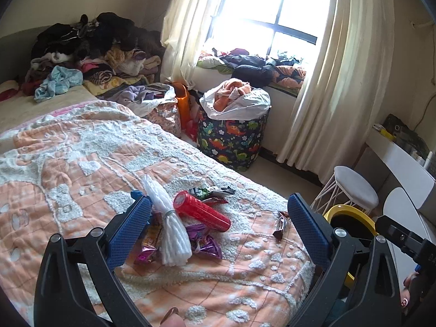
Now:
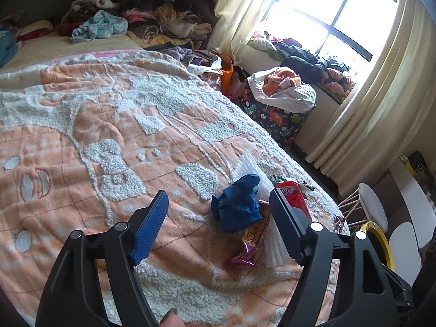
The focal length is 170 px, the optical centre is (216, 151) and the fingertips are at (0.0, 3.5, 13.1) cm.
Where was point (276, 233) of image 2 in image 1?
[167, 236]
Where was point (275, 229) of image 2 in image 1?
[167, 233]
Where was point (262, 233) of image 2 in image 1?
[158, 237]
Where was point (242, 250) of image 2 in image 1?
[141, 250]
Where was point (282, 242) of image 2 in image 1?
[176, 244]
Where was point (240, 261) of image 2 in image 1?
[138, 258]
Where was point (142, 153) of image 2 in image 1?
[82, 190]
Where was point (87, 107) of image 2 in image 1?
[48, 163]
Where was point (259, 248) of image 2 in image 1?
[157, 249]
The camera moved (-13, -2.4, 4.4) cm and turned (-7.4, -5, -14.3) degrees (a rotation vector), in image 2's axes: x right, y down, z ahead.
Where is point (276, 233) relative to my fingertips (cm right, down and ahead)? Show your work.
In image 1: (167, 236)
Lens distortion: too large to triangulate
Depth ≈ 15.7 cm
Right of the camera ≈ 6.3 cm
Down from the camera ≈ 8.7 cm
From the fingertips = (right, down, depth) - fingertips = (6.3, 8.7, 15.7) - (0.0, 3.5, 13.1) = (6.3, 5.2, 2.6) cm
Between the fingers? no
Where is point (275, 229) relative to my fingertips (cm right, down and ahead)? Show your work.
In image 1: (167, 233)
Lens distortion: too large to triangulate
Depth ≈ 16.0 cm
Right of the camera ≈ 6.3 cm
Down from the camera ≈ 8.4 cm
From the fingertips = (right, down, depth) - fingertips = (6.3, 8.4, 16.0) - (0.0, 3.5, 13.1) = (6.3, 4.9, 2.9) cm
Between the fingers? no
